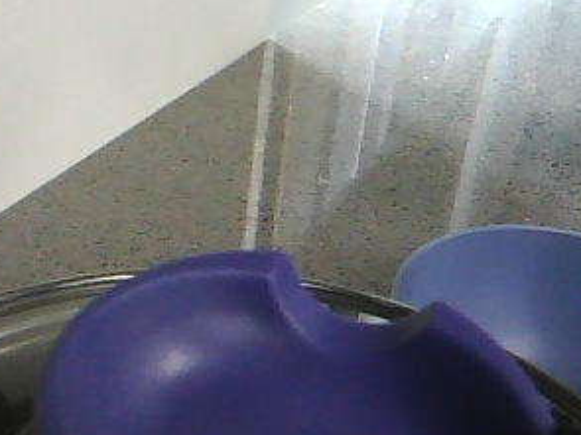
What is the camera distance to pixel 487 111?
0.712m

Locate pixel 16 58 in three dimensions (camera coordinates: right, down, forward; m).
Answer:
(-0.137, -0.080, 0.492)

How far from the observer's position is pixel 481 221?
0.575 metres

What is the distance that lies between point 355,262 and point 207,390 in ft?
1.302

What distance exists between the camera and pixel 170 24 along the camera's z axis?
62.9cm

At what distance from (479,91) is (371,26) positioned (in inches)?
5.41

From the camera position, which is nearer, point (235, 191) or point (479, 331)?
point (479, 331)

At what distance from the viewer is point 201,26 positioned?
0.672 meters

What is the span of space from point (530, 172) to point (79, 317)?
549 mm

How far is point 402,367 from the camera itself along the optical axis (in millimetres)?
129

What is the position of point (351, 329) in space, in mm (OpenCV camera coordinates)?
(9, 16, 135)

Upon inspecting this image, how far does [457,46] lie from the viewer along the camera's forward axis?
819 millimetres

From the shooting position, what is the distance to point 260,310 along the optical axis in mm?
133

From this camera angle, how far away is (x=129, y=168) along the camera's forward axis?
0.573 m

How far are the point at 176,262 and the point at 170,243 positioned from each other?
37.8 centimetres

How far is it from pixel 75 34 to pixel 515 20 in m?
0.495

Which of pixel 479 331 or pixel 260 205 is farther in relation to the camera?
pixel 260 205

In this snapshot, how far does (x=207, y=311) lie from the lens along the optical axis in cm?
13.1

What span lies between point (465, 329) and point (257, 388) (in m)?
0.029

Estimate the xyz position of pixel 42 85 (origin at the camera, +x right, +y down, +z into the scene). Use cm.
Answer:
(-13.2, -7.0, 52.1)
